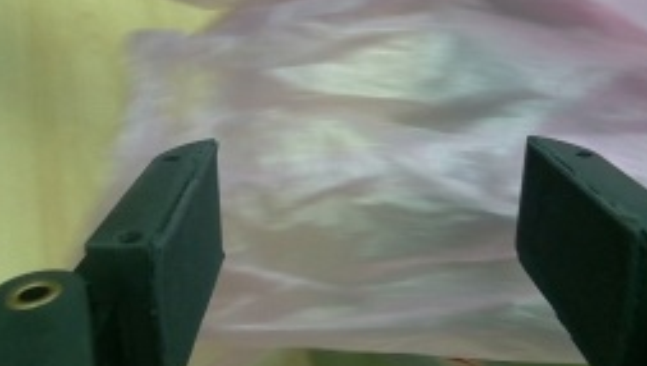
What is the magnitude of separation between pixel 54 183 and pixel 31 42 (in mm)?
134

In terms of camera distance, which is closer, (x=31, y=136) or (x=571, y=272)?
(x=571, y=272)

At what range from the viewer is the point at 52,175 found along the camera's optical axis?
1.066 ft

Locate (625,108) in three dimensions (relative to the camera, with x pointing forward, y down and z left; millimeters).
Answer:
(162, -22, -89)

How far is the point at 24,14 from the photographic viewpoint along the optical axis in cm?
40.8

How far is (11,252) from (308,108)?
0.204 metres

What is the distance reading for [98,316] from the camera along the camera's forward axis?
0.068 metres

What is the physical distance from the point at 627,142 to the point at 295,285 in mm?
106

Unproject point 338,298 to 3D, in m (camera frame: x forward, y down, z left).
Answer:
(0.158, 0.032, -0.004)

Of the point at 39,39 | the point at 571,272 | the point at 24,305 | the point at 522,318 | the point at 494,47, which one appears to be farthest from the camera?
the point at 39,39

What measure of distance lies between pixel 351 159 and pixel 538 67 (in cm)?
6.2

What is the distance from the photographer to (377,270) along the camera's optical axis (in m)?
0.156

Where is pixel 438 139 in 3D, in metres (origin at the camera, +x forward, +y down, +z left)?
(0.161, -0.013, -0.034)

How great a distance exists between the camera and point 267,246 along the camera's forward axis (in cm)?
15.9

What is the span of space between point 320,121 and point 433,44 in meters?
0.041

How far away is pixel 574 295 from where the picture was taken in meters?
0.087

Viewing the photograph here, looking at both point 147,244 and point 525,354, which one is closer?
point 147,244

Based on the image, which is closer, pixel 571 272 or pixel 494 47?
pixel 571 272

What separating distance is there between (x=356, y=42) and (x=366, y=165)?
39 mm

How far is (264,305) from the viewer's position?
0.160m

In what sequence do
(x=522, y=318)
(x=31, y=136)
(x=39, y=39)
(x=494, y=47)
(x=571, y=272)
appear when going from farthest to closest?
(x=39, y=39) > (x=31, y=136) > (x=494, y=47) > (x=522, y=318) > (x=571, y=272)

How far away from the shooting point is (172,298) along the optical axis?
7.4 centimetres

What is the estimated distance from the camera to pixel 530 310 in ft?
0.467
